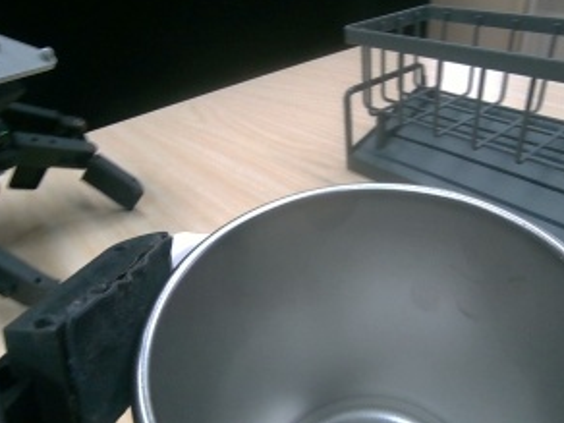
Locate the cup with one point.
<389, 306>
